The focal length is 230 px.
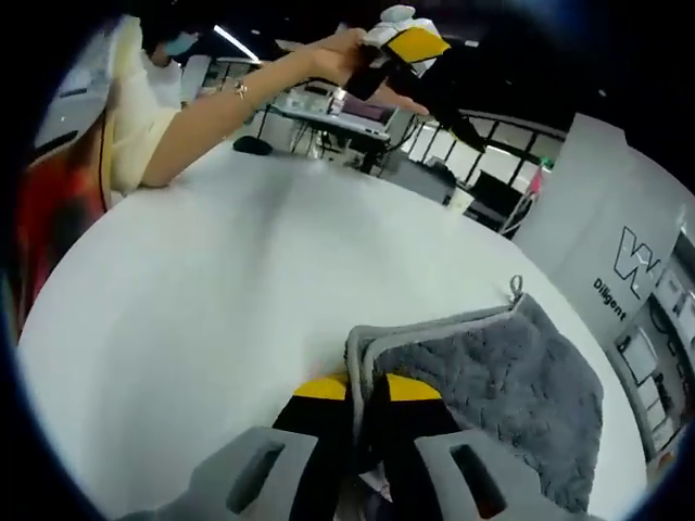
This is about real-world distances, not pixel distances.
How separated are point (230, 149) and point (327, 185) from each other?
10.38 inches

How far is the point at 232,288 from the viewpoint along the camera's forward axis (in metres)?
0.148

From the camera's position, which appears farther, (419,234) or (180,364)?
(419,234)

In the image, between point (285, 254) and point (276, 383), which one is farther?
point (285, 254)

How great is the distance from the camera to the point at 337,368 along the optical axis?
0.436 ft

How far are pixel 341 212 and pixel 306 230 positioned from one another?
98 millimetres

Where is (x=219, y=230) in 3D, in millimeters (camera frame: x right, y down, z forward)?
(-133, -38, 189)

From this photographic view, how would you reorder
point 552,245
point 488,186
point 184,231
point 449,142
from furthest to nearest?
point 449,142 → point 488,186 → point 552,245 → point 184,231

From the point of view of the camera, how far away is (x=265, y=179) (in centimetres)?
33.1

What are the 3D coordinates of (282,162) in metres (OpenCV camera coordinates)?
(-0.169, -0.239, 0.447)

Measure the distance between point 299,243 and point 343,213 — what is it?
0.422ft

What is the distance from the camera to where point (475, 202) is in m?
2.106

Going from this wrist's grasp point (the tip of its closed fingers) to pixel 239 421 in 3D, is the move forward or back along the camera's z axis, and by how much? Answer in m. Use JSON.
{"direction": "back", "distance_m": 0.045}

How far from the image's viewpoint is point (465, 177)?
403.5 centimetres

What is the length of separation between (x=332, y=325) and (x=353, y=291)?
0.150 ft

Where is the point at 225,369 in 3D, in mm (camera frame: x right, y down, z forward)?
(-73, 54, 101)

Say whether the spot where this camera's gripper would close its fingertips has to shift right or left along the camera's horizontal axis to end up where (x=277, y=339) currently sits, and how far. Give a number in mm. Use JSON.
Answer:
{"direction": "left", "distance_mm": 62}

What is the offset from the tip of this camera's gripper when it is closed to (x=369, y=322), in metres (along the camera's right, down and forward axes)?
(-0.003, -0.015, 0.049)

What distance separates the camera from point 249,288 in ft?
0.506

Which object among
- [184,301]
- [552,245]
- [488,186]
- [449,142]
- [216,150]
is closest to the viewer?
[184,301]

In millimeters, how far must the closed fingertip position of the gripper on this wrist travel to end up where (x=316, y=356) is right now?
39

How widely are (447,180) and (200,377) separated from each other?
251.6 cm

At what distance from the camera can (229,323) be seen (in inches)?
4.91

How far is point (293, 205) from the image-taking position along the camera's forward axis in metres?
0.290

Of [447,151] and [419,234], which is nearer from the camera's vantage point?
[419,234]

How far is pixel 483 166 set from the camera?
3.583 metres

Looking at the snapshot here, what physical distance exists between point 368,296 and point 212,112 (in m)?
0.277
